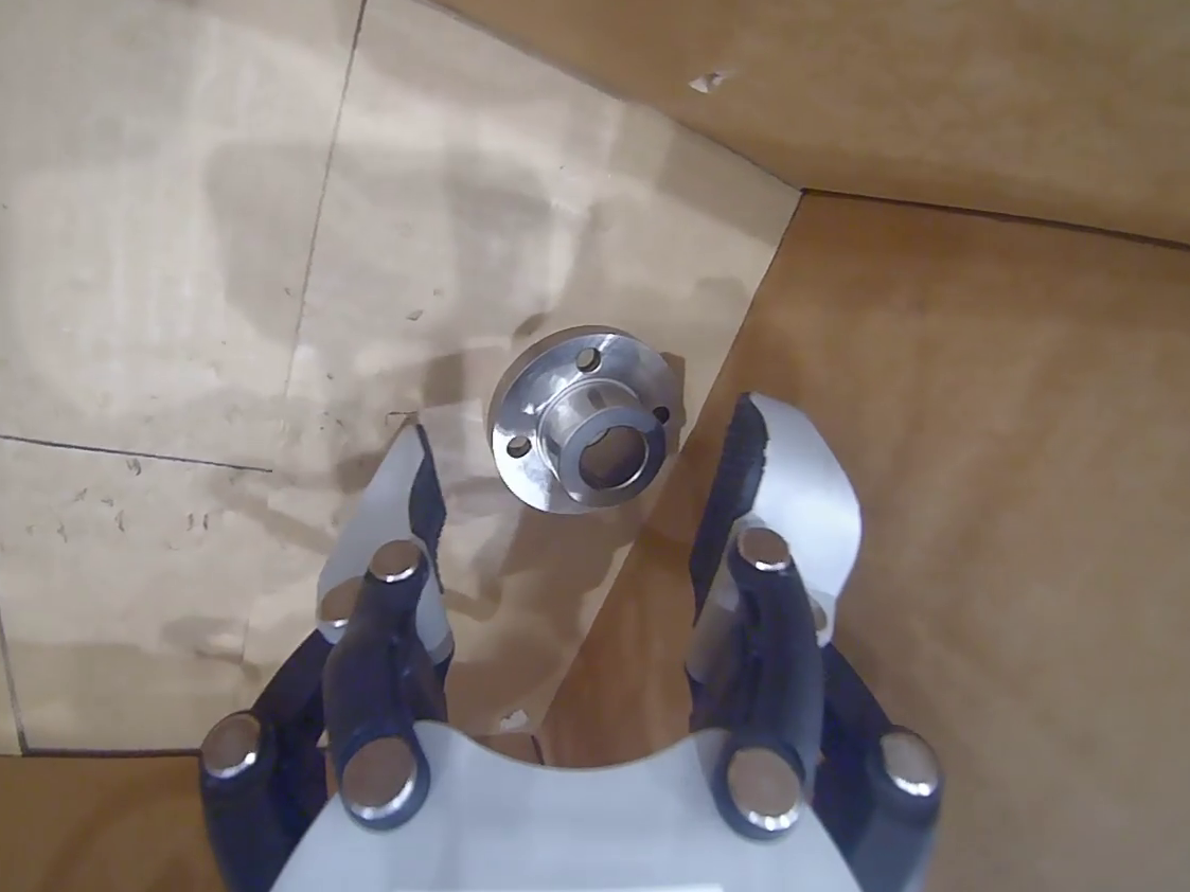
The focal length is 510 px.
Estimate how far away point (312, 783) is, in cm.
6.9
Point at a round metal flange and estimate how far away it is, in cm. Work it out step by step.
Location: (586, 412)
Edge pixels: (584, 326), (584, 512)
Apparent size = 512 - 326 = 186 px
True size ≈ 4.8 cm
Depth = focal length × true size / apparent size = 510 × 4.8 / 186 = 13.2 cm
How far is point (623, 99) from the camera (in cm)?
11.3
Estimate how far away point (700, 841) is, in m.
0.06
